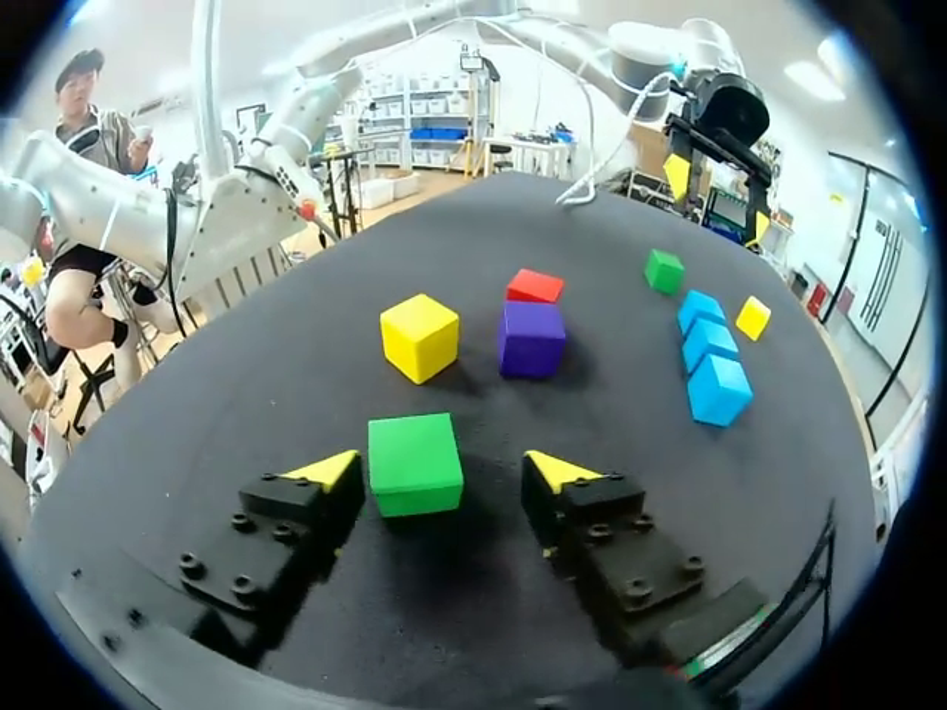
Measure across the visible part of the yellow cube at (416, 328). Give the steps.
Physical span ≈ 4.1 cm
Opposite edges: (399, 303), (443, 368)
Apparent span = √((443 − 399)² + (368 − 303)²) = 78 px
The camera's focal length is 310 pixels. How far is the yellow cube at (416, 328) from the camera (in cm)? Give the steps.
Depth = focal length × physical span / apparent span = 310 × 4.1 / 78 = 16.3 cm
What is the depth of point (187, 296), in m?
0.351
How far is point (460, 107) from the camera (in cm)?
345.9
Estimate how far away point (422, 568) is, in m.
0.093
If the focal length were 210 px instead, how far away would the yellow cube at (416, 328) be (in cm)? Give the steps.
Depth = focal length × physical span / apparent span = 210 × 4.1 / 78 = 11.0 cm
